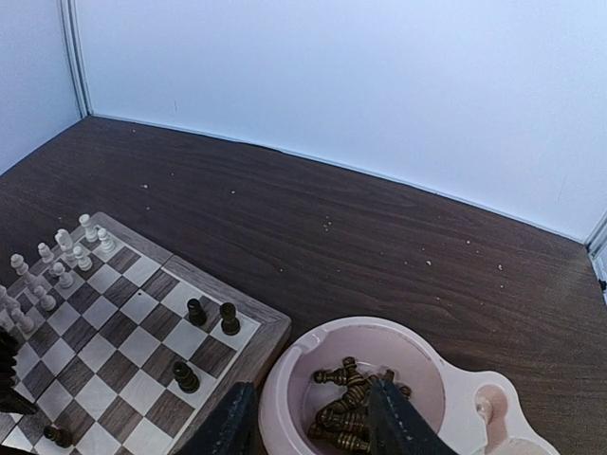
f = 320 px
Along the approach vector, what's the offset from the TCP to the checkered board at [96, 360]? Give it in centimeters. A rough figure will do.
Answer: About 9 centimeters, forward only.
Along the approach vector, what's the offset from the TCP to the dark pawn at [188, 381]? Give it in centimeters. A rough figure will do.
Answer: About 8 centimeters, forward only.
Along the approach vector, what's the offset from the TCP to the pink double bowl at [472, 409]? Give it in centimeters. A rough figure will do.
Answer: About 6 centimeters, forward only.
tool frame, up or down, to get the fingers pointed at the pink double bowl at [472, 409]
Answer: It's down.
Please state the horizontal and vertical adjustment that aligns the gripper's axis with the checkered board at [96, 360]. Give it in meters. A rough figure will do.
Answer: Move the gripper 0.18 meters left and 0.11 meters down.
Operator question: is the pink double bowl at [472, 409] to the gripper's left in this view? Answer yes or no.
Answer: No
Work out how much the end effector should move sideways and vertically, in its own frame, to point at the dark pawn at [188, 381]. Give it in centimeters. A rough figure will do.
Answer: Aligning the claw with the dark pawn at [188, 381] in gripper coordinates takes 9 centimeters left and 10 centimeters down.
